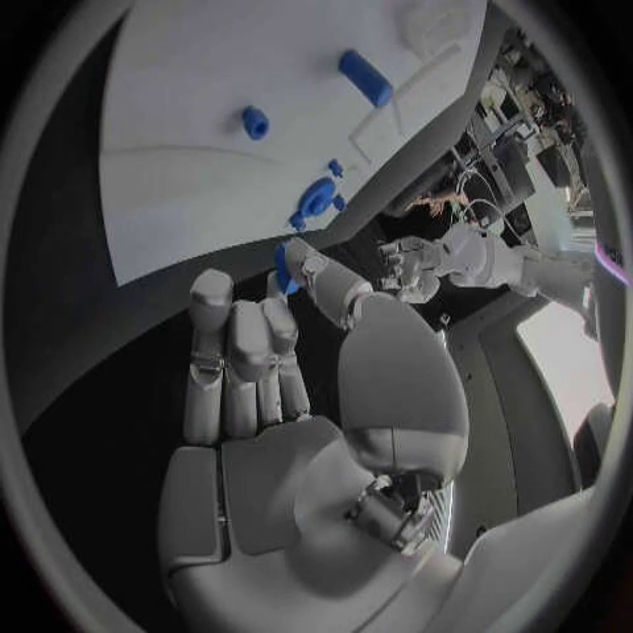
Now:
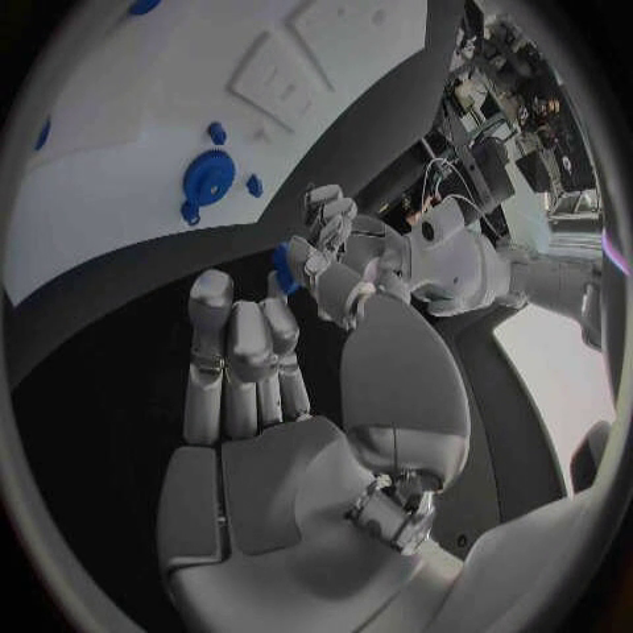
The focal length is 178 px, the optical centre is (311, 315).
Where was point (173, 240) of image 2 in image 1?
[269, 239]
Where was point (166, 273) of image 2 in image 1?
[252, 267]
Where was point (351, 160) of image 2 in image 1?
[396, 174]
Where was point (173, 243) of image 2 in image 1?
[268, 241]
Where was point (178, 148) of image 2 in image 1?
[309, 171]
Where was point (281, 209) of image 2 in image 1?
[341, 215]
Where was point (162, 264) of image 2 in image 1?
[253, 258]
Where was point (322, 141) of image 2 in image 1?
[383, 165]
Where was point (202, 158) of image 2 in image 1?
[320, 181]
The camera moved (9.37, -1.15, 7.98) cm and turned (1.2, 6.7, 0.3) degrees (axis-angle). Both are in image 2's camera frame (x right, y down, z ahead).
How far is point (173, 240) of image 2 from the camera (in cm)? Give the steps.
In image 1: (269, 239)
Lens distortion: too large to triangulate
Depth ≈ 20.1 cm
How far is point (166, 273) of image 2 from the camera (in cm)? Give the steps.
In image 1: (252, 267)
Lens distortion: too large to triangulate
Depth ≈ 24.5 cm
